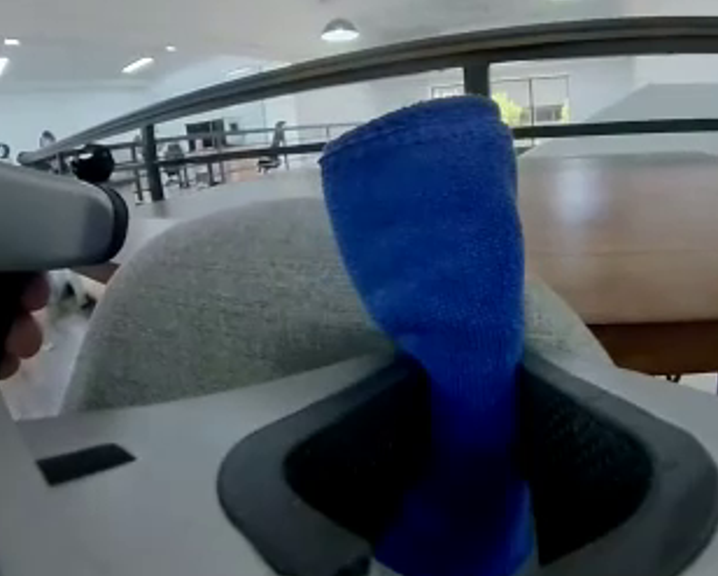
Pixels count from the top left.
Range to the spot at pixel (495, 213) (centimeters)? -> 8.7 centimeters
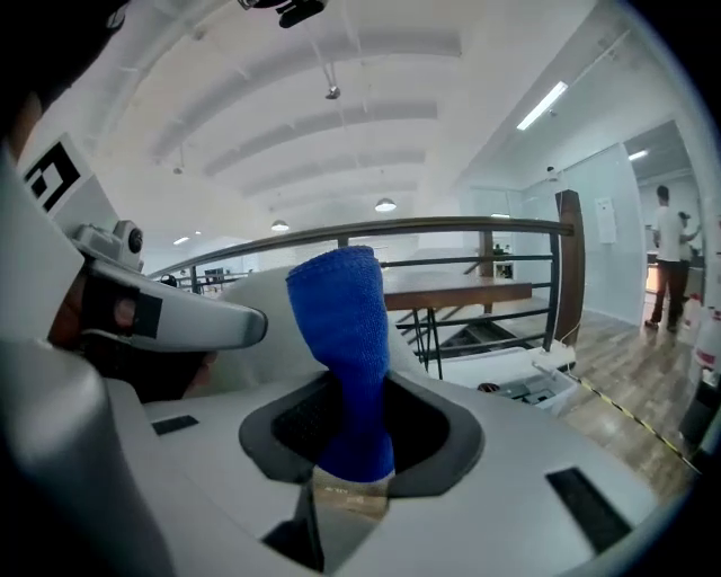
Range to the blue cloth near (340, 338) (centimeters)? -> 8.9 centimeters
